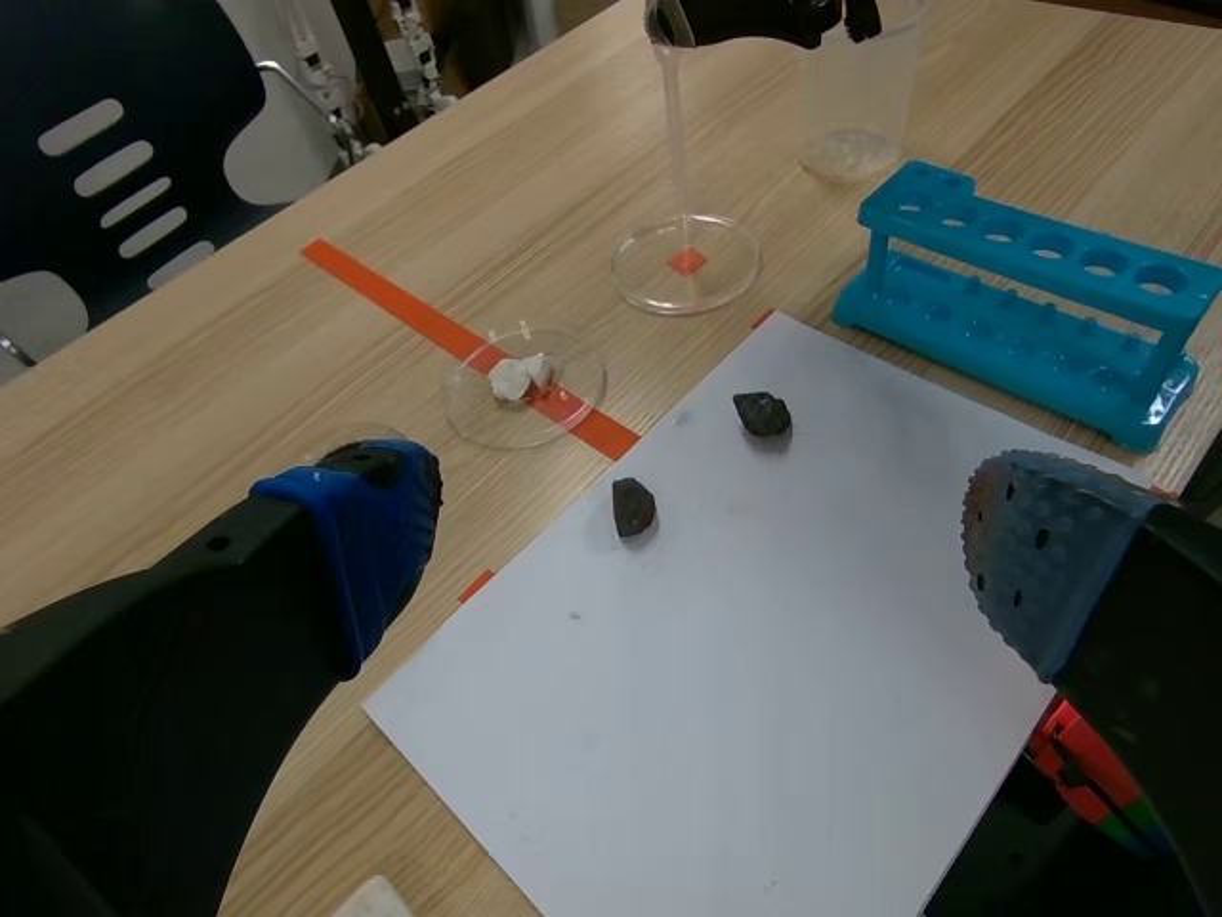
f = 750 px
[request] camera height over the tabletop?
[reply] 295 mm
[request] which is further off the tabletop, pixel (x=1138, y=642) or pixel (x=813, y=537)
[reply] pixel (x=1138, y=642)
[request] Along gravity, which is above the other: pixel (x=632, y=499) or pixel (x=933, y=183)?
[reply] pixel (x=933, y=183)
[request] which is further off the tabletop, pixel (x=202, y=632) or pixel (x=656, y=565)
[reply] pixel (x=202, y=632)
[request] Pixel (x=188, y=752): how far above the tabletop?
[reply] 227 mm
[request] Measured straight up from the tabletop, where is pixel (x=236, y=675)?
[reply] 226 mm
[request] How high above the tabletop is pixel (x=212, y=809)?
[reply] 219 mm
